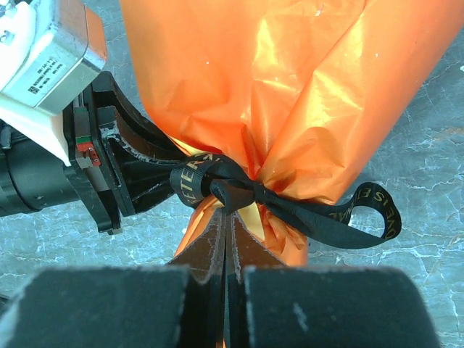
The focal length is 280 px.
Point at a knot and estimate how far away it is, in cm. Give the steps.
Pixel: (259, 190)
Endpoints: (259, 183), (259, 204)
Apparent size = 204 - 183 = 21 px
Real size: about 1.3 cm
Depth = focal length * real size / apparent size = 280 * 1.3 / 21 = 17.3 cm
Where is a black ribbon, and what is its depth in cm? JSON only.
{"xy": [204, 175], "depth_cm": 17.3}
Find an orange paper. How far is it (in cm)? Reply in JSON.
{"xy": [291, 87], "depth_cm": 20.0}
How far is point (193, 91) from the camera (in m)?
0.205
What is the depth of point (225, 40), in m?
0.198
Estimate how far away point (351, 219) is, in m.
0.254
